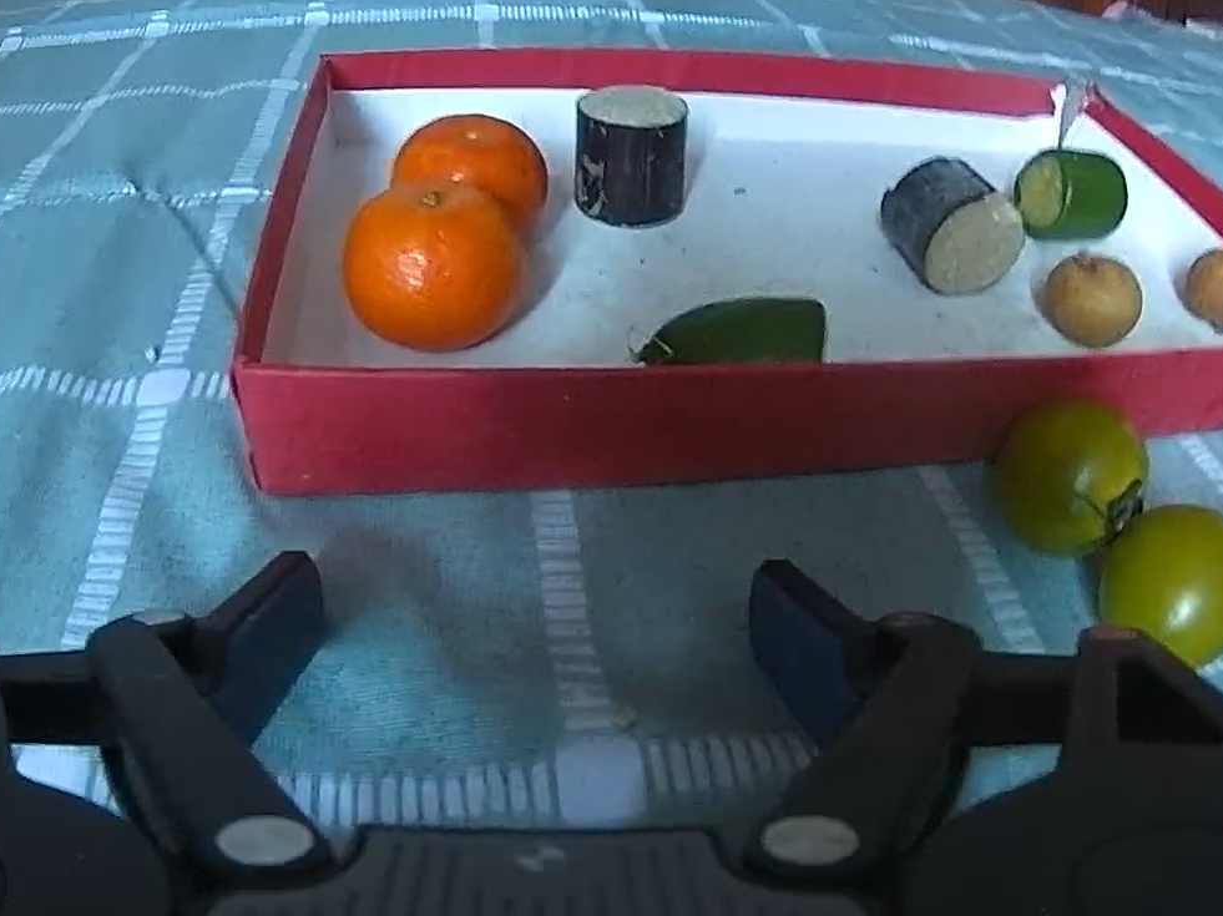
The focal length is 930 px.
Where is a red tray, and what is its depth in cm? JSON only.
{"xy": [345, 411], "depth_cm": 17.1}
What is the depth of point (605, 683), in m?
0.152
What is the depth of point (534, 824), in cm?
12.9
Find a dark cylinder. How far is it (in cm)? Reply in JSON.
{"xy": [628, 176], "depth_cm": 26.8}
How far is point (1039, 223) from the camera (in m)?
0.289
